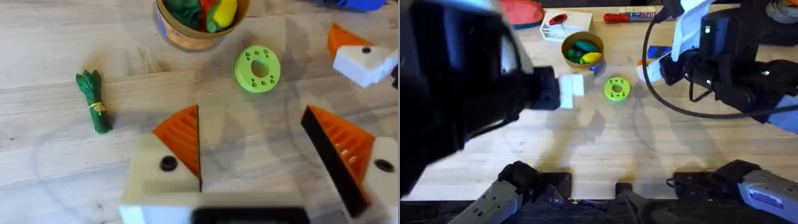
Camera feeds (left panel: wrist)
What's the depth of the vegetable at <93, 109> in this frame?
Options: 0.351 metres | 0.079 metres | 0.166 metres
0.351 metres
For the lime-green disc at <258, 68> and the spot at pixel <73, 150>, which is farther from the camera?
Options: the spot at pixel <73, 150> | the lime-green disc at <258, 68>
the lime-green disc at <258, 68>
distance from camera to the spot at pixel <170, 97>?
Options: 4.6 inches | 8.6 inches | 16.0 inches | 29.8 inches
16.0 inches
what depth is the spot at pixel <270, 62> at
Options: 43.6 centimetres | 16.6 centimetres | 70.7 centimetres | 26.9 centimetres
43.6 centimetres
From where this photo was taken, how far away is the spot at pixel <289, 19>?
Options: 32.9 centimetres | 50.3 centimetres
50.3 centimetres
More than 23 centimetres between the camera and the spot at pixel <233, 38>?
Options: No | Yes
Yes
